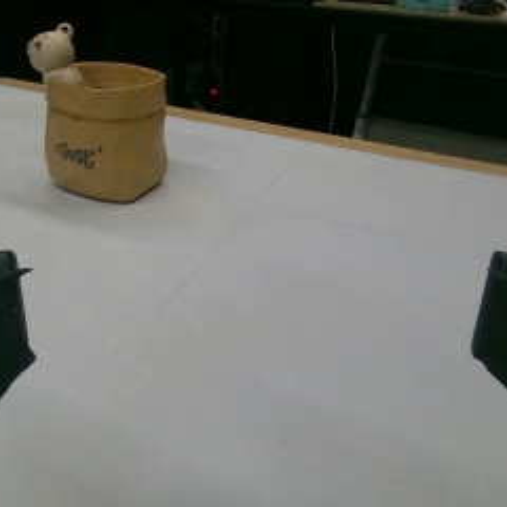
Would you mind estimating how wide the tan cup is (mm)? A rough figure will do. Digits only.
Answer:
79
